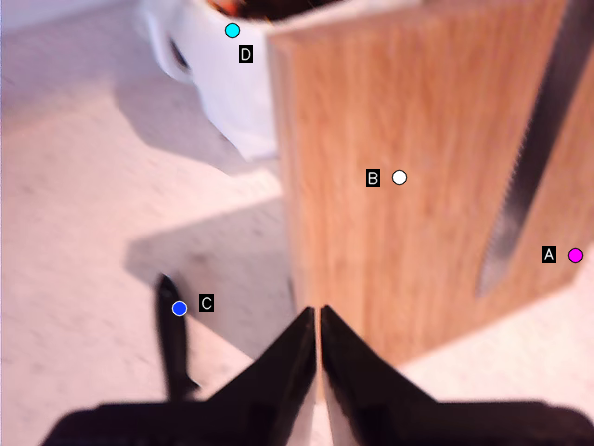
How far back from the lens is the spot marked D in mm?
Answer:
The distance between the lens and the spot marked D is 320 mm.
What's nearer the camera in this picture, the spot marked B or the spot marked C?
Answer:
Of the spot marked B and the spot marked C, nearest the camera position is the spot marked B.
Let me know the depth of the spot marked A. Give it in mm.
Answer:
From where the picture was taken, the spot marked A is about 387 mm away.
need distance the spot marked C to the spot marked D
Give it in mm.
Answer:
The actual distance between the spot marked C and the spot marked D is close to 230 mm.
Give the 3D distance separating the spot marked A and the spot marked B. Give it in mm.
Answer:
The estimated distance from the spot marked B to the spot marked A is 263 mm.
